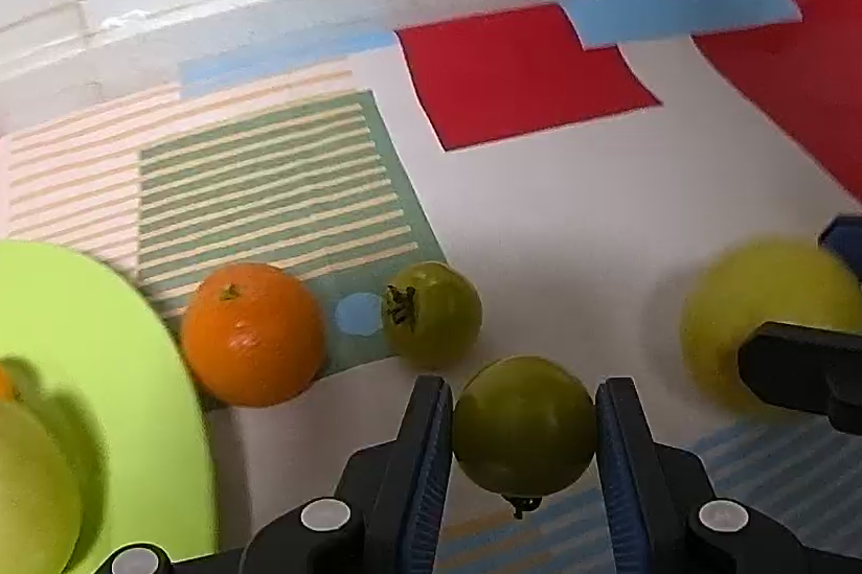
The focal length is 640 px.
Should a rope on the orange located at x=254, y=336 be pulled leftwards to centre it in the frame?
No.
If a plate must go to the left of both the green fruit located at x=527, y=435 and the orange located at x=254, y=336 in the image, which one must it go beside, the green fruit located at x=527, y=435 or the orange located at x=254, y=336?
The orange.
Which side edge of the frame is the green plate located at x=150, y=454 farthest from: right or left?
Right.
